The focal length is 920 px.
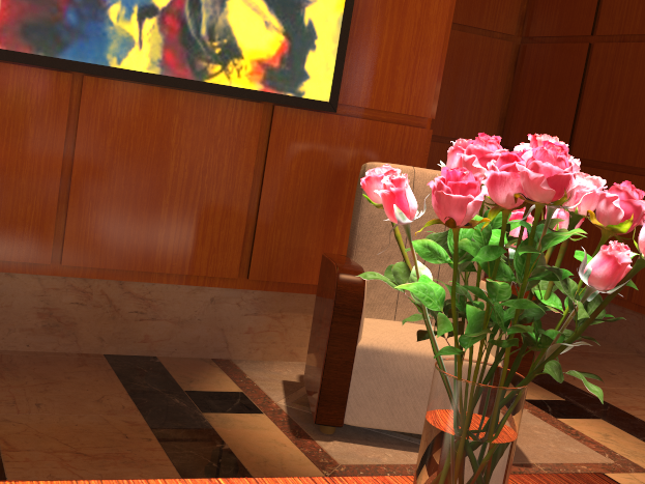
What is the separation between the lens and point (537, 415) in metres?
3.97

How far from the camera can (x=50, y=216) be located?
11.6ft

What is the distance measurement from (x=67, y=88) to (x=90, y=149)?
0.82 ft

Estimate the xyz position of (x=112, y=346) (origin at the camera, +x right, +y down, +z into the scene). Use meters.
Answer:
(-0.88, 0.44, 3.79)

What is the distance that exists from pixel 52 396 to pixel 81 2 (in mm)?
1449

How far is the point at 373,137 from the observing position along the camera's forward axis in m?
4.06

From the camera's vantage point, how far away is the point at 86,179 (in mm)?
3582

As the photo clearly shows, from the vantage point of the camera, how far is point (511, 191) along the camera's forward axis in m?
1.04

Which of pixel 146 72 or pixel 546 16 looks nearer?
pixel 146 72

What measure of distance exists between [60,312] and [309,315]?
1.11 meters

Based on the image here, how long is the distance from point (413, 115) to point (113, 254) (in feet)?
4.83

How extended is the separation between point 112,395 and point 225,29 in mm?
1487

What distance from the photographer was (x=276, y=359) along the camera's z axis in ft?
13.5

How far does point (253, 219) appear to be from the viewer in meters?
3.92

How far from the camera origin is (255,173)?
3.89 m

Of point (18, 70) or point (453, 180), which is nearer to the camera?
point (453, 180)

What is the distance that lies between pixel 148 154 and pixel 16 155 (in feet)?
1.69

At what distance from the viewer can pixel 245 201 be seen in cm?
387

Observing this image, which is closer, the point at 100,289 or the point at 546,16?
the point at 100,289

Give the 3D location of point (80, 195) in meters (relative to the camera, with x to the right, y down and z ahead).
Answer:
(-0.96, -0.18, 3.58)

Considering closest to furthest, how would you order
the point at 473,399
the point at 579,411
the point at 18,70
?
1. the point at 473,399
2. the point at 18,70
3. the point at 579,411

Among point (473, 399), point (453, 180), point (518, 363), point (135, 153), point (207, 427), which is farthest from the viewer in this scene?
point (135, 153)

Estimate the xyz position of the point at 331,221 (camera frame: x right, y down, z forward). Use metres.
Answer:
(0.04, -0.09, 4.06)
